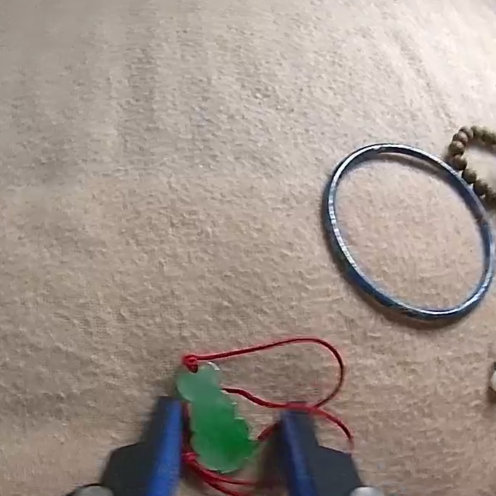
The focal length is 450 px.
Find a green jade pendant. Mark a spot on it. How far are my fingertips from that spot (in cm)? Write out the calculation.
Where the fingertips would meet: pixel (227, 417), depth ≈ 13.1 cm
Green jade pendant: pixel (224, 446), depth ≈ 11.5 cm
Forward = object depth - fingertip depth = 11.5 - 13.1 = -1.6 cm
Right of the fingertips ≈ -0.1 cm
Down from the fingertips ≈ 0.4 cm
Distance = √(forward² + right² + down²) = √((-1.6)² + (-0.1)² + 0.4²) = 1.7 cm
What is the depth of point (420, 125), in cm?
16.4
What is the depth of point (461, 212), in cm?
15.3
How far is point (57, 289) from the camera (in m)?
0.122
